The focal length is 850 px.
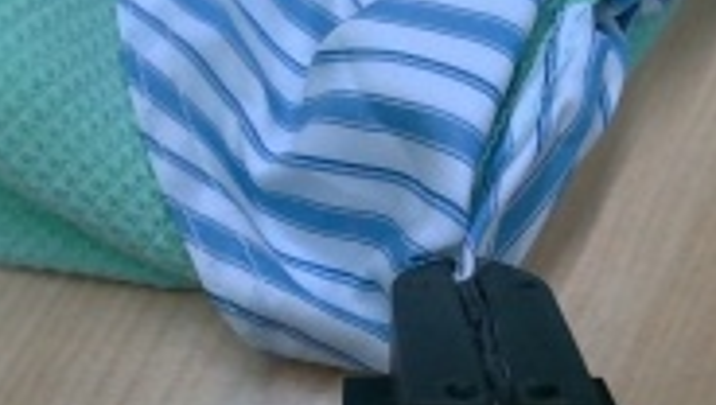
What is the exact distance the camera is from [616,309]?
0.412ft

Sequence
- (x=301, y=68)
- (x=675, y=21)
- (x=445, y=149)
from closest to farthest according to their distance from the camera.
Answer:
(x=445, y=149)
(x=301, y=68)
(x=675, y=21)

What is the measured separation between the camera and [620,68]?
0.120 m

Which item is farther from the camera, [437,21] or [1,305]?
[1,305]

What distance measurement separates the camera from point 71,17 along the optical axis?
108mm

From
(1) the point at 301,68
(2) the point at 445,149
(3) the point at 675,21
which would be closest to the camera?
(2) the point at 445,149

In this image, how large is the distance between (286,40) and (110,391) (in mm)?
57

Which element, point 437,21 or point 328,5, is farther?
point 328,5

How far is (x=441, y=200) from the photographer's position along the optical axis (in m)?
0.100

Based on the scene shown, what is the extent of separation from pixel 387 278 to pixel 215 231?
0.021 metres

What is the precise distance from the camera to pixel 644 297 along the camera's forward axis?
0.127 metres

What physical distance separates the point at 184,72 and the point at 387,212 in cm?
3.2

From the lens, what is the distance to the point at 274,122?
11.7cm

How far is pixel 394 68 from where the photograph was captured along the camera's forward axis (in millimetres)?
102

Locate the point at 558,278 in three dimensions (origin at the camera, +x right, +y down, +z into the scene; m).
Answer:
(0.031, 0.012, 0.129)

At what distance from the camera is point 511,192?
10.2 cm

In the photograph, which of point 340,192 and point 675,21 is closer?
point 340,192

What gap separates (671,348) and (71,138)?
0.088 meters

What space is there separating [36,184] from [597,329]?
0.263ft

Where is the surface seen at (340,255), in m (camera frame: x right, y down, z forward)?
(-0.002, 0.007, 0.106)

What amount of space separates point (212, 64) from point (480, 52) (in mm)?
36

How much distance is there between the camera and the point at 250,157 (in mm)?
112

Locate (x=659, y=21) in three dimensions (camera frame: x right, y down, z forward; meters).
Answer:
(0.053, -0.031, 0.149)
